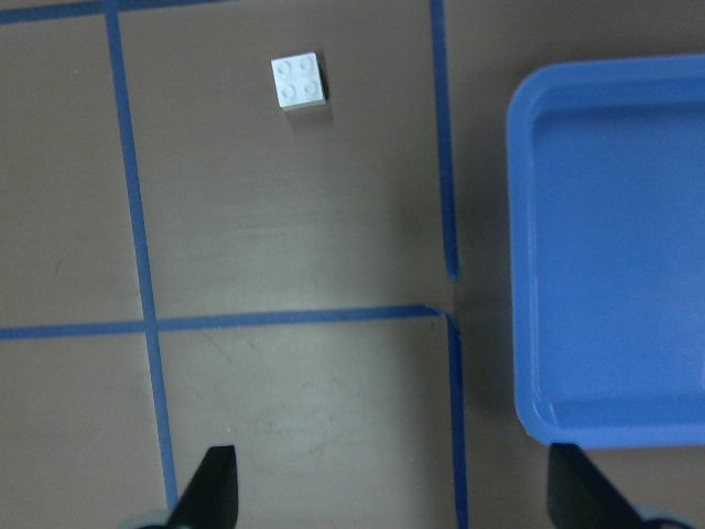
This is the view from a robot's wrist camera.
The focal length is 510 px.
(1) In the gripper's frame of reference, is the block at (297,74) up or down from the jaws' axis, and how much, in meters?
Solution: Up 0.171 meters.
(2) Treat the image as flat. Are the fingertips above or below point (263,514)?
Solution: Above.
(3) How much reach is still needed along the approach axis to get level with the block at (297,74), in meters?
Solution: 0.219 meters.
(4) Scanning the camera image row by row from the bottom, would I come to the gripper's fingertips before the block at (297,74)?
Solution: Yes.
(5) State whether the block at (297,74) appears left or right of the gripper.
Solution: Left.
